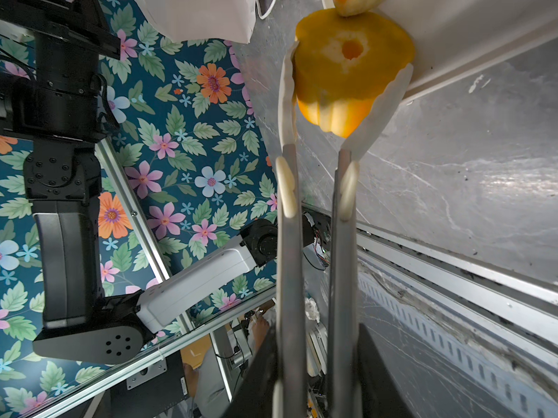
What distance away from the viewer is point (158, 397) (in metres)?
0.88

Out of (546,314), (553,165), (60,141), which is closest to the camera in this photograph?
(553,165)

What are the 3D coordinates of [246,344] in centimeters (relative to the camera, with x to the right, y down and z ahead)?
(-11.4, 47.7, 93.4)

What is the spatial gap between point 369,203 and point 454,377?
20.2 cm

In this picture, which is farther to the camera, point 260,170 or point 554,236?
point 260,170

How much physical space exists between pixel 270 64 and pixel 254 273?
0.62 m

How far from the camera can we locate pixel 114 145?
0.70 m

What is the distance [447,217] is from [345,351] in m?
0.17

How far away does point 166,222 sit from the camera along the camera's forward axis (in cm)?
75.7

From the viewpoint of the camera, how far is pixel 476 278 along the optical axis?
0.592 ft

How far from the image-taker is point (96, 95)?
35.6 centimetres

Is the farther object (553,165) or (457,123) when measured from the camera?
(457,123)

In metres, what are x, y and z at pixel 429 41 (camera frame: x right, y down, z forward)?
(0.102, -0.108, 0.143)

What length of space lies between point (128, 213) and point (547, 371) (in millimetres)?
806

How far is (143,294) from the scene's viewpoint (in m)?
0.45

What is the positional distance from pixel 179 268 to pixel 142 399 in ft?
1.49

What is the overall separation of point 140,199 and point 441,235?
2.479 ft

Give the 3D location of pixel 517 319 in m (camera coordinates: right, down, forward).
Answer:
(0.177, 0.078, 0.151)

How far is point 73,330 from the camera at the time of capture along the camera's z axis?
14.72 inches

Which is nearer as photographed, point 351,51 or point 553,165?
point 553,165

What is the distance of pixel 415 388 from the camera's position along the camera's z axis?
0.33 metres

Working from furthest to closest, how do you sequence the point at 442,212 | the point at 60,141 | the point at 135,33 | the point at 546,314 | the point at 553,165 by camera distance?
1. the point at 135,33
2. the point at 60,141
3. the point at 442,212
4. the point at 546,314
5. the point at 553,165

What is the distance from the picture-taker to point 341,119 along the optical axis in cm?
15.0
